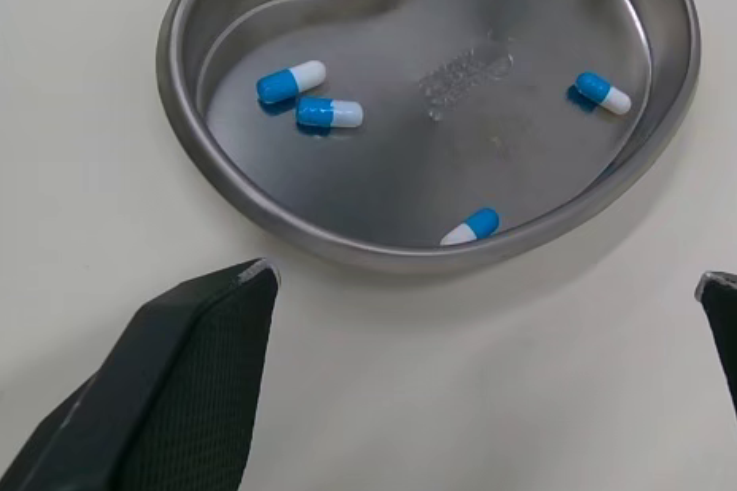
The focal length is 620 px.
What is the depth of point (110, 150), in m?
0.16
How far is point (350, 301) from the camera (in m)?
0.16
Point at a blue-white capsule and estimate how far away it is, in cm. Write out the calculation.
Position in the image: (315, 112)
Edges: (296, 110), (362, 118)
Size in pixels = √((362 − 296)² + (118 − 110)²) = 66 px
True size ≈ 1.9 cm
Distance = focal length × true size / size in pixels = 620 × 1.9 / 66 = 17.8 cm
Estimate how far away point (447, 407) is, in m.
0.16
